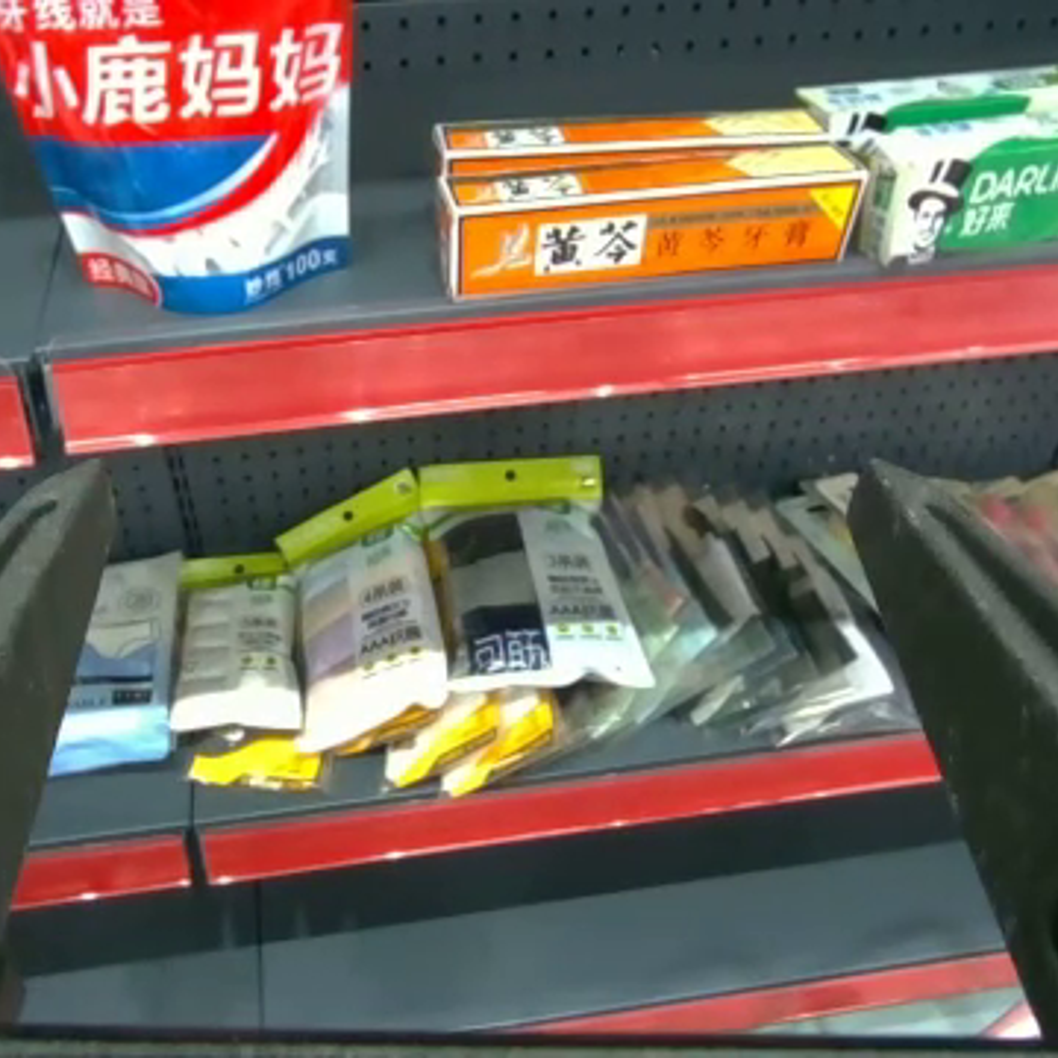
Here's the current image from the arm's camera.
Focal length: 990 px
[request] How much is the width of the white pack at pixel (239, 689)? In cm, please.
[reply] 9 cm.
